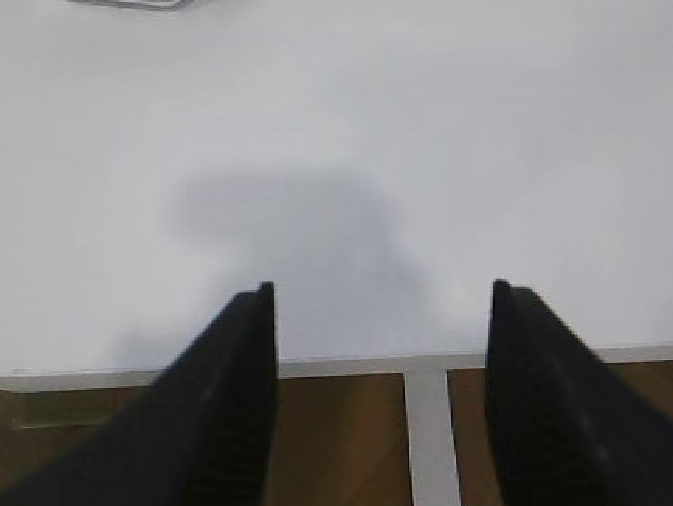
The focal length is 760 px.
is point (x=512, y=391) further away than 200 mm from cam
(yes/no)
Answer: no
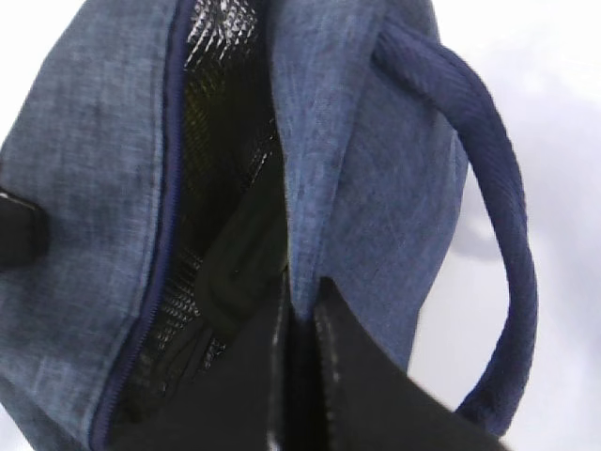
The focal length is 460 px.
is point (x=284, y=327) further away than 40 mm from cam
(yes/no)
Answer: yes
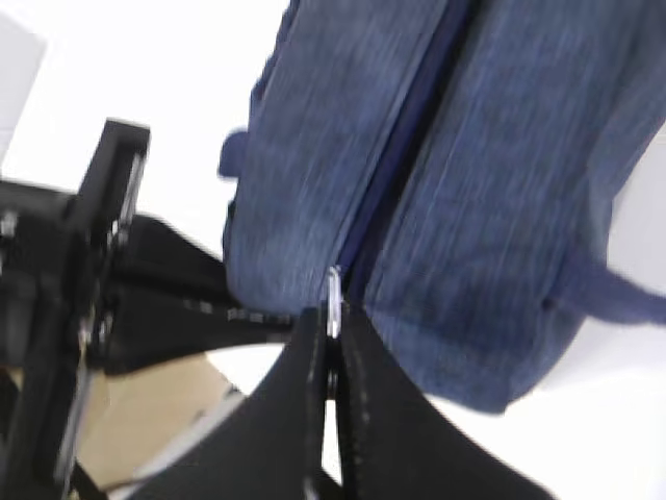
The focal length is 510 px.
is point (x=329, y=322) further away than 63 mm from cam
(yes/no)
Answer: yes
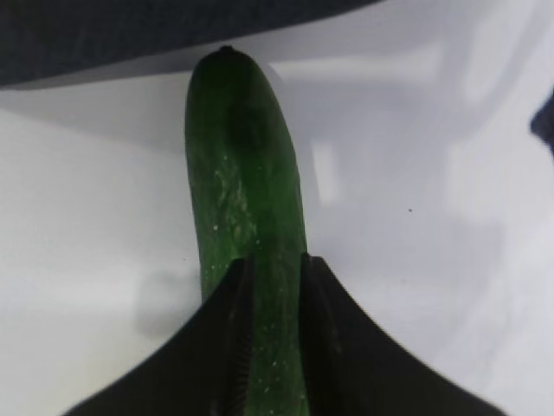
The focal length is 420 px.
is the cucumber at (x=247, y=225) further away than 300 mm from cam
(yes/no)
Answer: no
